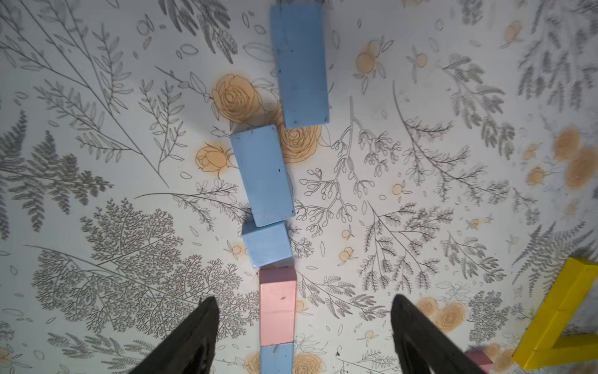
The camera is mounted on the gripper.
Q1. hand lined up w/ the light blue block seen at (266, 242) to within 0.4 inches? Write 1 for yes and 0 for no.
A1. 0

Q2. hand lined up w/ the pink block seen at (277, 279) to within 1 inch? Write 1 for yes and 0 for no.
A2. 0

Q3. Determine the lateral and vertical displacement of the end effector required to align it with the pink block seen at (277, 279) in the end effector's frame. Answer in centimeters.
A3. Shift 1.9 centimeters left and 4.6 centimeters down.

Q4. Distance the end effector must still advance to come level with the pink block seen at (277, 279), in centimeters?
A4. About 5.2 centimeters.

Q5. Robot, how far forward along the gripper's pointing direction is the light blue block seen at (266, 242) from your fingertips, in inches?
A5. Looks like 2.1 inches.

